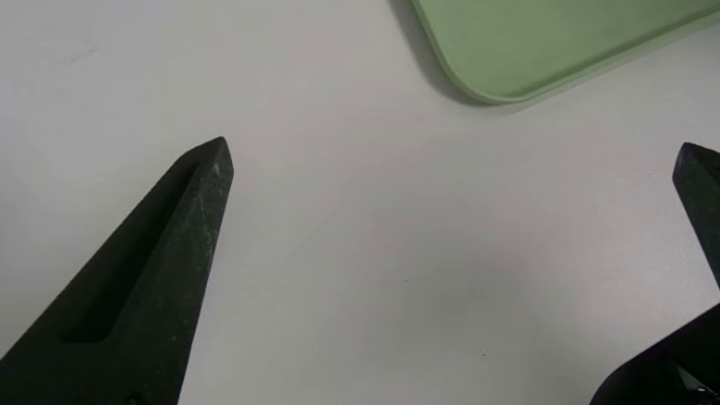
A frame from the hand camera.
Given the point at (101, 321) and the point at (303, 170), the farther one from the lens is the point at (303, 170).
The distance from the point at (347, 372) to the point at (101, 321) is 19.7 centimetres.
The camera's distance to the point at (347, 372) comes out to 26.8 centimetres.
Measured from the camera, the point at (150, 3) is 26.9 centimetres away.
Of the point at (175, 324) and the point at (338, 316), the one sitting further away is the point at (338, 316).
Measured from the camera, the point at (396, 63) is 28.8 centimetres away.
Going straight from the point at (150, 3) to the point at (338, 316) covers 16.3 centimetres.
